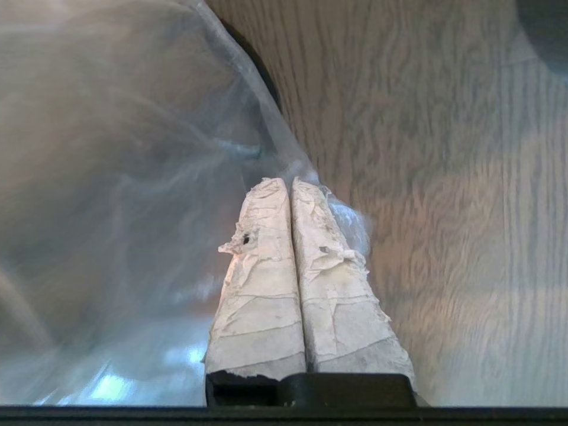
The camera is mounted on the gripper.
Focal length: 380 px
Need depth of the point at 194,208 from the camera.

40 centimetres

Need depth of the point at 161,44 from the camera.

33 centimetres

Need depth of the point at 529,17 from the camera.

31 centimetres

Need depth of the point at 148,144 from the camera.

37 centimetres

